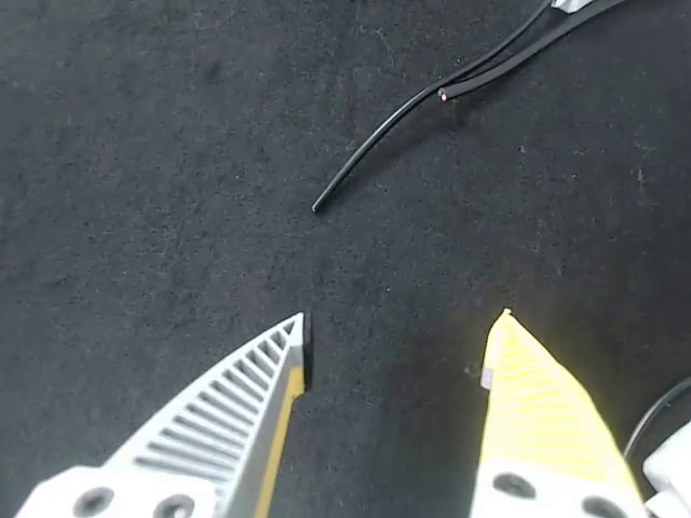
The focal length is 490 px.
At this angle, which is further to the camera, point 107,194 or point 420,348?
point 107,194

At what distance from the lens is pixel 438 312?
17.7 centimetres

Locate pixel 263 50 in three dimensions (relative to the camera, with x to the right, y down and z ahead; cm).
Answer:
(-3.0, -8.8, 21.3)

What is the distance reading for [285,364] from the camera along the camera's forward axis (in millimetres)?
110

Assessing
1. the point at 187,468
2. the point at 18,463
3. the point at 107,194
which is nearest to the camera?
the point at 187,468

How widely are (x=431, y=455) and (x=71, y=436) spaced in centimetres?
12.5

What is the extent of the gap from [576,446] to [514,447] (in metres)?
0.01

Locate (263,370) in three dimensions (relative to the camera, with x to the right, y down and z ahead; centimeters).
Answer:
(-1.6, 2.6, 11.0)

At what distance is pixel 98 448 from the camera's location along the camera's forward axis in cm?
17.2

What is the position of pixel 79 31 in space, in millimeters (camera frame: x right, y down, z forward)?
(-115, -100, 222)

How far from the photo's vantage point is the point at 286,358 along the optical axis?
0.11 meters

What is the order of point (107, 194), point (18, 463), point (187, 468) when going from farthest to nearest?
point (107, 194)
point (18, 463)
point (187, 468)

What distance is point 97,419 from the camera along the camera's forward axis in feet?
0.57

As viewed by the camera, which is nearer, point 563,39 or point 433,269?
point 433,269

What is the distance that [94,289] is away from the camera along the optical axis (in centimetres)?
18.8

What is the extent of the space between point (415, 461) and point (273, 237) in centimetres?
9.4

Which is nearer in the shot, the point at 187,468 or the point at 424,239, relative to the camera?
the point at 187,468

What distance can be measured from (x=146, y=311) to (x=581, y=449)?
0.15 m

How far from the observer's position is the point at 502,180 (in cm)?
19.0

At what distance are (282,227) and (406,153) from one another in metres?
0.06

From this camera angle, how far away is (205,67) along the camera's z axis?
21.2 cm

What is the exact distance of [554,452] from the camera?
0.09 m

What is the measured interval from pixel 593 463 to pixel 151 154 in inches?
7.26
